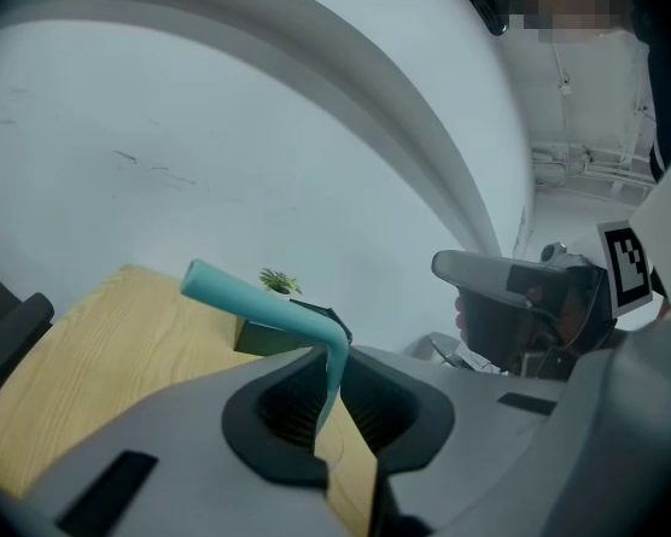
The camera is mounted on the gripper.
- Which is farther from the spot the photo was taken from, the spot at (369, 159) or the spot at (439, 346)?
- The spot at (439, 346)
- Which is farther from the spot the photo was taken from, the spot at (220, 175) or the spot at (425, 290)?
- The spot at (425, 290)
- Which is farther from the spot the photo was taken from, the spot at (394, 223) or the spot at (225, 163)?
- The spot at (394, 223)
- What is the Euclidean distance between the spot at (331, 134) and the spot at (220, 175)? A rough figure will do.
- 33 centimeters
